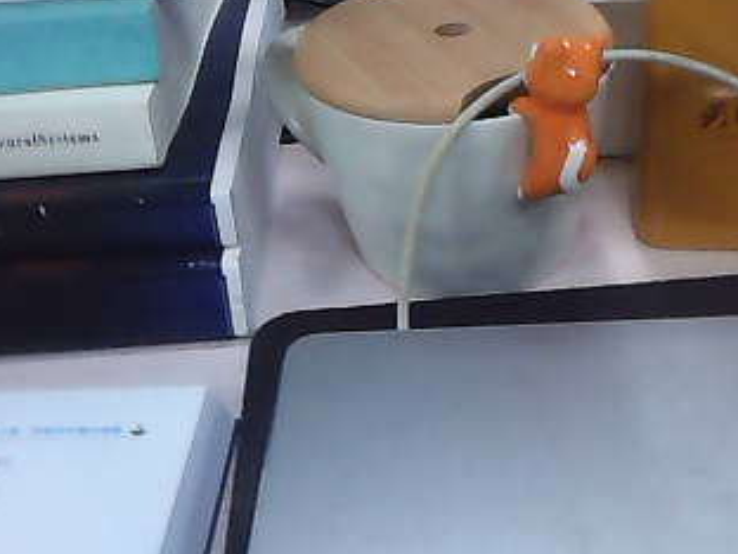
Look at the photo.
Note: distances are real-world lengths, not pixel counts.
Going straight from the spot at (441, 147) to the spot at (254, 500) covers 0.11 m.
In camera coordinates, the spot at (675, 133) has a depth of 0.35 m.
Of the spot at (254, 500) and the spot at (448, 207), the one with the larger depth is the spot at (448, 207).
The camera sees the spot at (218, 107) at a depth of 0.39 m.
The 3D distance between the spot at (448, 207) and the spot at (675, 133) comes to 0.08 m.
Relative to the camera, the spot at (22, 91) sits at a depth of 0.36 m.
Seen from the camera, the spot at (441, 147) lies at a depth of 0.31 m.
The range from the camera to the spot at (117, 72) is 0.35 m.
